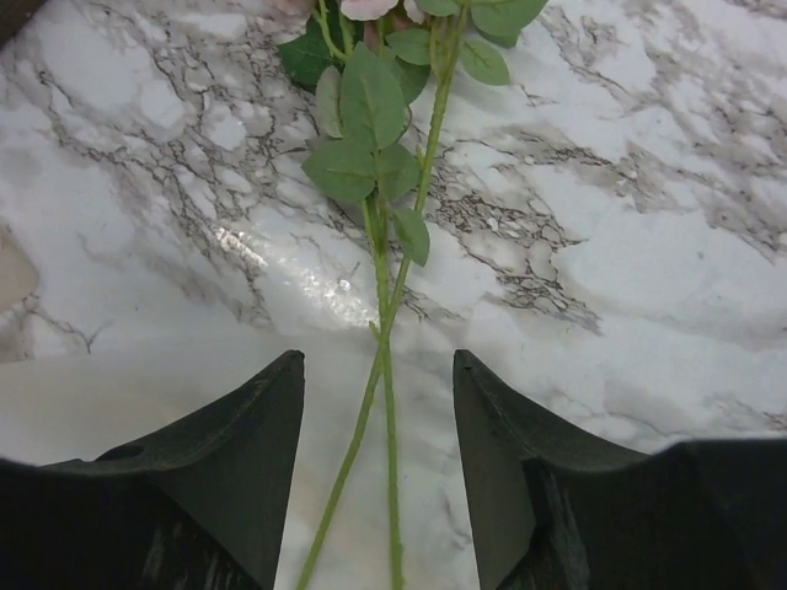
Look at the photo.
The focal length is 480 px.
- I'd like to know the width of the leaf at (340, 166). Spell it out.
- four centimetres
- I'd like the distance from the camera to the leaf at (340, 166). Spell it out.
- twenty-five centimetres
